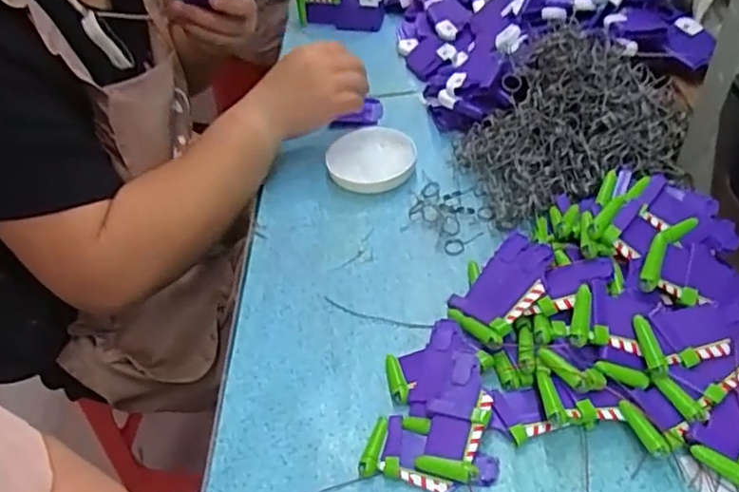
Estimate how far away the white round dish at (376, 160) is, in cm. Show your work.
Edge pixels: (324, 159), (416, 159)
Real size ≈ 9.7 cm
Size in the image = 416 - 324 = 92 px
Focal length ≈ 610 px
Distance from the camera = focal length · real size / size in the image = 610 · 9.7 / 92 = 64.3 cm
